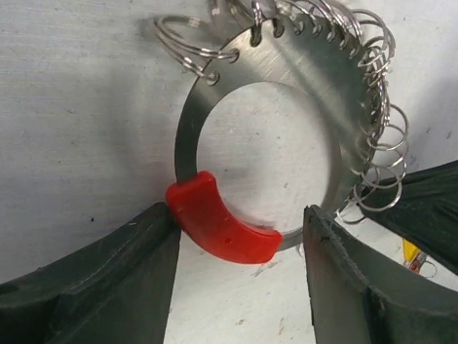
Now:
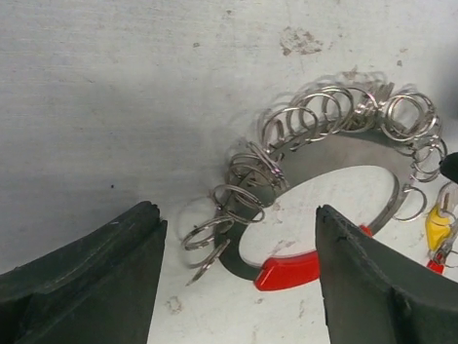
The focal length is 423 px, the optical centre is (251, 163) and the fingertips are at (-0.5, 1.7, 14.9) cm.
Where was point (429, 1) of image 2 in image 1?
[417, 22]
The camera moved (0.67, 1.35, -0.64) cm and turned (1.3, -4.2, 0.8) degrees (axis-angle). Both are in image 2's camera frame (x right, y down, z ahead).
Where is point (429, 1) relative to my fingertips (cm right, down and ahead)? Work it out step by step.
Match in image 1: (417, 22)
Lens distortion: small
With the camera's turn undone = (417, 22) rotated by (-1.3, 4.2, -0.8) degrees = (450, 26)
Parallax in y = 26 - 1 = 25 px
Pixels from centre = 26 - 163 = -137 px
Depth = (focal length × move down - pixels from centre × move ahead) / parallax = (423 × 1.35 - (-137) × (-0.64)) / 25 = (571.05 - 87.68) / 25 = 483.37 / 25 = 19.3 cm
Right of the camera = (x - centre x) × depth / focal length = (429 - 251) × 19.3 / 423 = 8.1 cm
Down from the camera = (y - centre y) × depth / focal length = (1 - 163) × 19.3 / 423 = -7.4 cm
Offset = (right, down, depth) - fingertips = (8.1, -7.4, 19.3) - (-0.5, 1.7, 14.9) = (8.6, -9.1, 4.4) cm
Between the fingers? no
